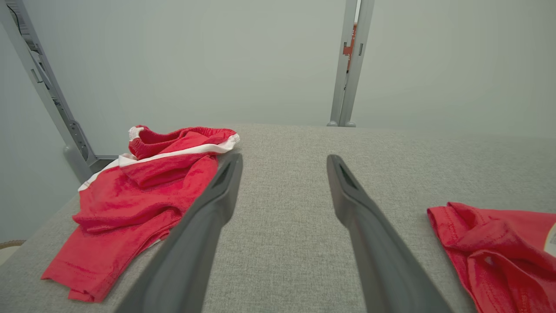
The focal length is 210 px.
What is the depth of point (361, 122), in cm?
78.2
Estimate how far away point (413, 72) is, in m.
0.677
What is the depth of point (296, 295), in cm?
17.4
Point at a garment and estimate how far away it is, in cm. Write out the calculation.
Pixel: (137, 196)
Edge pixels: (64, 284), (192, 127)
Apparent size = √((192 - 64)² + (284 - 127)²) = 203 px
True size ≈ 24.1 cm
Distance = focal length × true size / apparent size = 210 × 24.1 / 203 = 24.9 cm
